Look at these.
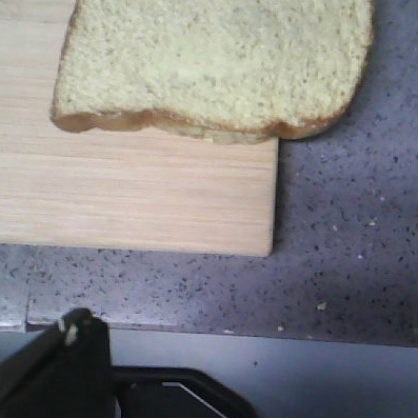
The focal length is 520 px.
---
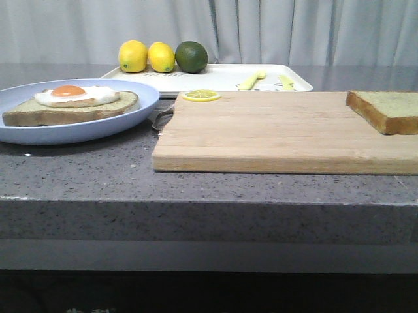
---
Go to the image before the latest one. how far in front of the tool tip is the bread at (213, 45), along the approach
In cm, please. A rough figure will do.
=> 15
